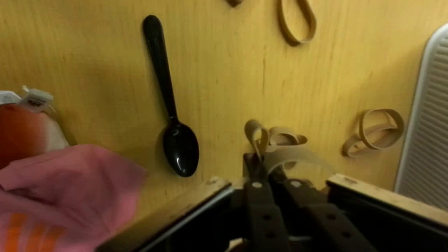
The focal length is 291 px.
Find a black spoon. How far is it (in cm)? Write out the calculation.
Pixel: (180, 148)
Edge pixels: (144, 19), (189, 176)
Apparent size = √((189 - 144)² + (176 - 19)²) = 163 px
Real size ≈ 15.3 cm
Depth = focal length · real size / apparent size = 291 · 15.3 / 163 = 27.3 cm
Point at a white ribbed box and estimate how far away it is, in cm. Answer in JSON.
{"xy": [437, 131], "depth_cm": 27.4}
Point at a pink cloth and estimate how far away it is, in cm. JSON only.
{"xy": [80, 179], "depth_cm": 26.4}
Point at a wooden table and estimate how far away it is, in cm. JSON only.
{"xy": [219, 79], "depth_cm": 27.6}
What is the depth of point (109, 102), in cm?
28.1
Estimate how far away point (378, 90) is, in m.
0.29
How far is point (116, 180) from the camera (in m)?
0.31
